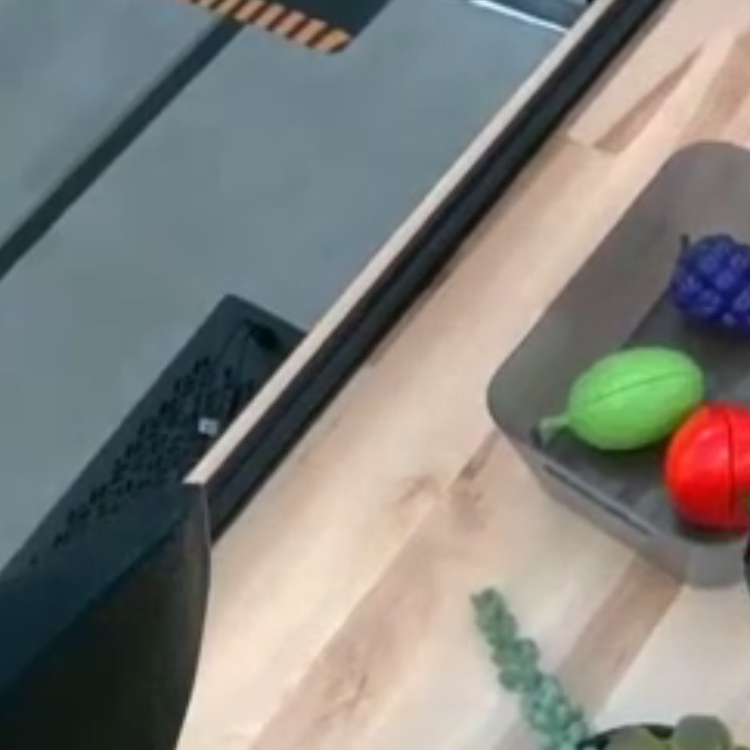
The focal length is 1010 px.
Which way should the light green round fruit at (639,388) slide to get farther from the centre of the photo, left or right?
right
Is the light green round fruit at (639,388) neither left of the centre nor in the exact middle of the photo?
yes
